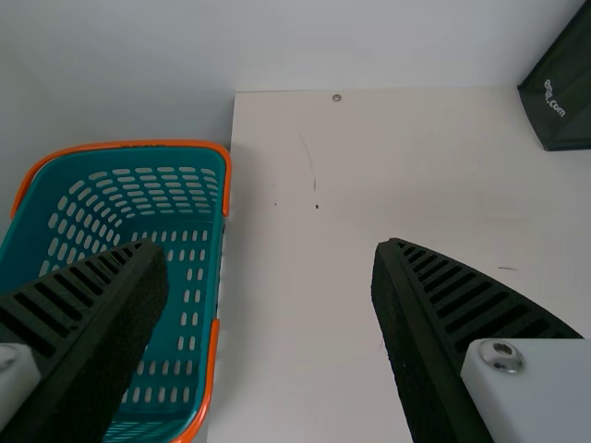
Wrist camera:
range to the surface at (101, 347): 0.076 m
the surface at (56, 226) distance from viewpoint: 0.481 m
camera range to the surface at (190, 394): 0.492 m
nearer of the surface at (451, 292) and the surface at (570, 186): the surface at (451, 292)
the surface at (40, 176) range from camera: 0.465 m
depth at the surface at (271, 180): 0.518 m
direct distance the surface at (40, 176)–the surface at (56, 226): 0.068 m
